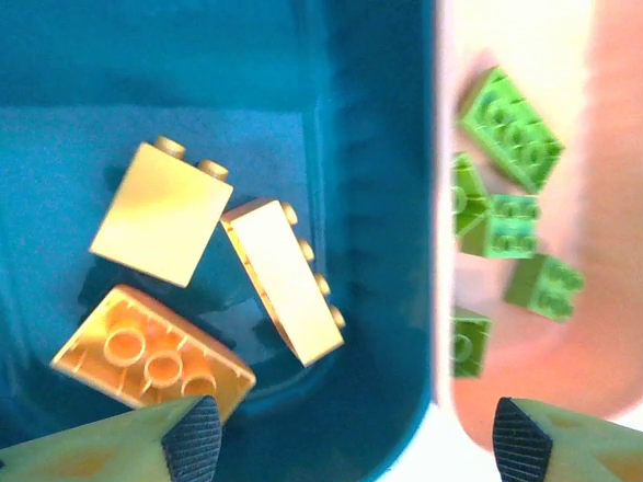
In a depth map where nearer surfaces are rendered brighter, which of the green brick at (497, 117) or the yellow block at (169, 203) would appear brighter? the yellow block
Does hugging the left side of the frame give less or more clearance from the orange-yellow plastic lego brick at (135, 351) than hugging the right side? less
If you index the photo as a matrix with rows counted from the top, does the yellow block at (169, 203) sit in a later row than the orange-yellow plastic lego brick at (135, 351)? no
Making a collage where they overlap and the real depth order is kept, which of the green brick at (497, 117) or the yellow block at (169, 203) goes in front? the yellow block
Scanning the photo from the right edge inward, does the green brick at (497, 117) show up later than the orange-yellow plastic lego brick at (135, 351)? no
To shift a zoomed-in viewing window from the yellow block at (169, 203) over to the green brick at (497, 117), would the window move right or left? right
